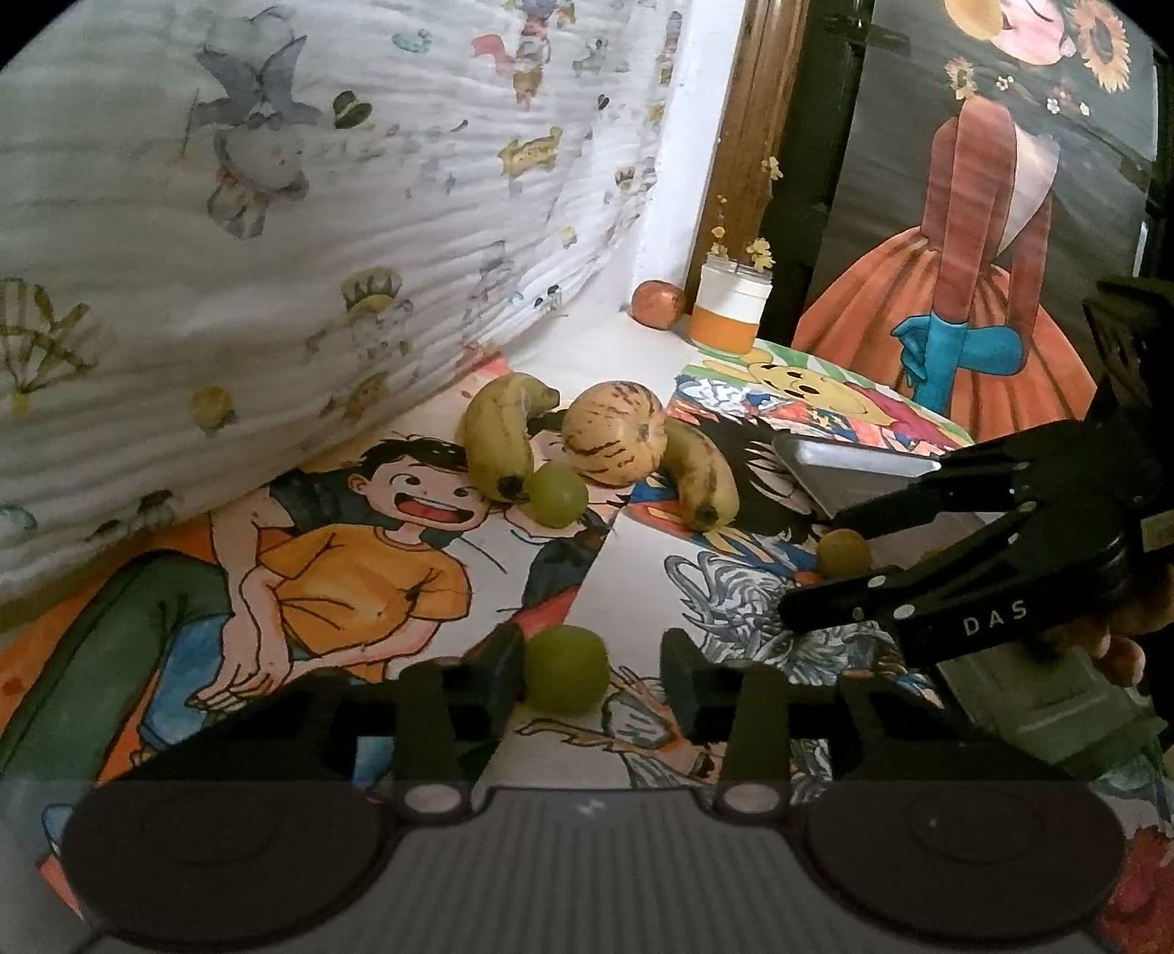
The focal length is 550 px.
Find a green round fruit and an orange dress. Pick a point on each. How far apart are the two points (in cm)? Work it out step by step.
Green round fruit: at (564, 664), depth ≈ 14.4 cm
Orange dress: at (939, 266), depth ≈ 68.7 cm
Gap in the image plane ≈ 71.8 cm
Depth gap = 68.7 - 14.4 = 54.3 cm
Straight-line distance = √(gap in the image plane² + depth gap²) = √(71.8² + 54.3²) = 90.0 cm
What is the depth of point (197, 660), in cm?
12.7
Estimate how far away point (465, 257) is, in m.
0.242
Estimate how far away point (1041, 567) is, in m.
0.112
